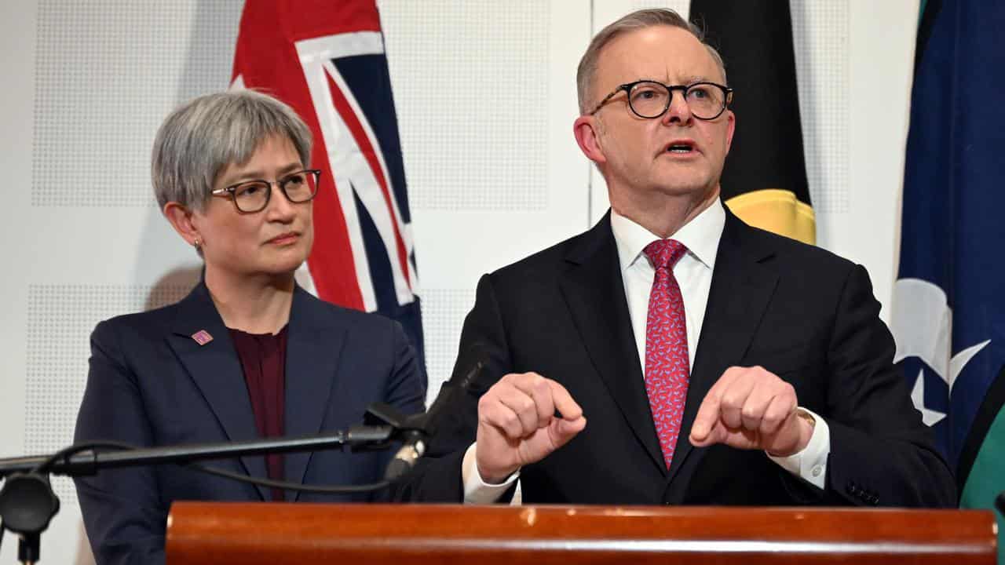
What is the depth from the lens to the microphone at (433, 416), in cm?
428.3
